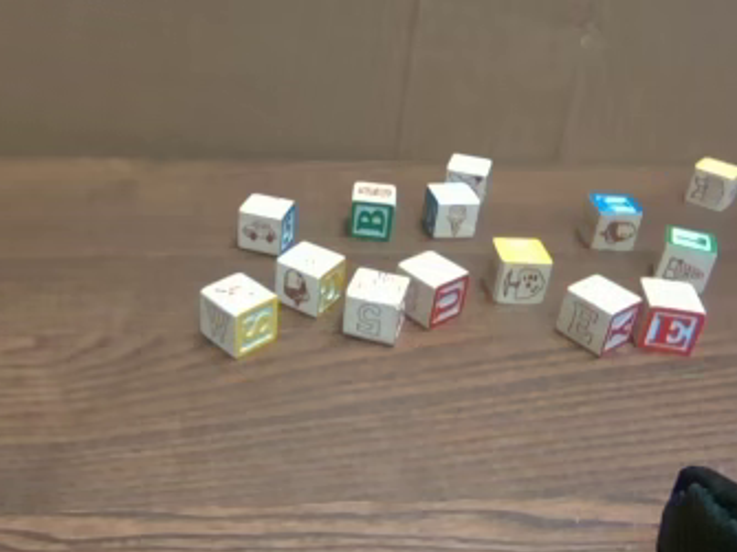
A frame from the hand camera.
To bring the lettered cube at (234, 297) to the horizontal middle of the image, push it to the right.
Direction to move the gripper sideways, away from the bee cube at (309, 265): left.
